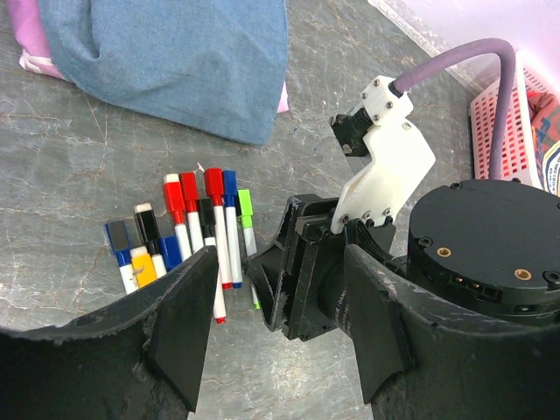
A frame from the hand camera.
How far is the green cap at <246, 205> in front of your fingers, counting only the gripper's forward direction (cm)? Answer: Roughly 12.0 centimetres.
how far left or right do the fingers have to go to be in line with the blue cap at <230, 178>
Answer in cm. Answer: Something like 4.5 centimetres to the left.
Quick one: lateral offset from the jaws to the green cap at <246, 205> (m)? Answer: About 0.032 metres to the left.
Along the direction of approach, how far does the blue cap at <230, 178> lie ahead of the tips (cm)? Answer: 13.6 centimetres or so.
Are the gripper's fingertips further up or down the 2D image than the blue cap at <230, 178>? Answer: In the 2D image, the gripper's fingertips appear further down.
